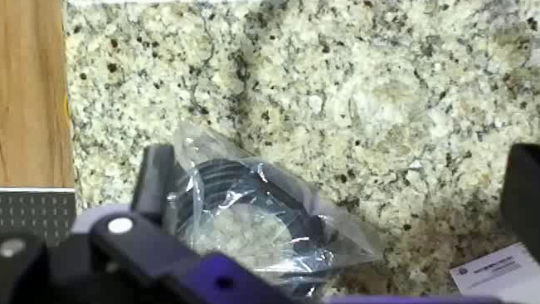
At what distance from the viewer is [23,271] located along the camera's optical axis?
0.10 m

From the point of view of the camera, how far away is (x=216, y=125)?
1.408 ft

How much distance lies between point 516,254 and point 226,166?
0.21 meters

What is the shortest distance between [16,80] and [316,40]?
3.643 ft

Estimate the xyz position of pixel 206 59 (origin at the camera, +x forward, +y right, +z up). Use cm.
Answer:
(41.5, -4.4, 6.4)

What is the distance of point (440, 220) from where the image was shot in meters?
0.45

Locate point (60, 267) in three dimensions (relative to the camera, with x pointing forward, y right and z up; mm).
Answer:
(111, -38, -21)

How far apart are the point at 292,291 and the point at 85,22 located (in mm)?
240

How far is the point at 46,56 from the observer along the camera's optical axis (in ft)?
4.34

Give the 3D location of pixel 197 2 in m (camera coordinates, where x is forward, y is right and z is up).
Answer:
(0.405, -0.049, 0.101)

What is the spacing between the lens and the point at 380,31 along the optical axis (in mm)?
410

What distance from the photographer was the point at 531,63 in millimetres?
416

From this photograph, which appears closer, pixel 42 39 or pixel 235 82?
pixel 235 82

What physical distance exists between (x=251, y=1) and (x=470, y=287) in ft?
0.82

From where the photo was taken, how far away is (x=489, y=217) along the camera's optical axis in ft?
1.47

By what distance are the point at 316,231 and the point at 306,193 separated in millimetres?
26

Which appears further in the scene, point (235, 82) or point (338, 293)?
point (338, 293)

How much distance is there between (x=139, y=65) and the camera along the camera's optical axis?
0.42 metres

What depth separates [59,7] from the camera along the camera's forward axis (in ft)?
4.24

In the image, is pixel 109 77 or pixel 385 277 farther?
pixel 385 277

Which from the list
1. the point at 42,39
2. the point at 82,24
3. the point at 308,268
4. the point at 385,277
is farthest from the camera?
the point at 42,39

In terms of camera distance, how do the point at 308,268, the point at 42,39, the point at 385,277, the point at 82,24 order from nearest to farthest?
1. the point at 82,24
2. the point at 308,268
3. the point at 385,277
4. the point at 42,39

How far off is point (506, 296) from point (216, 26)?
10.31 inches
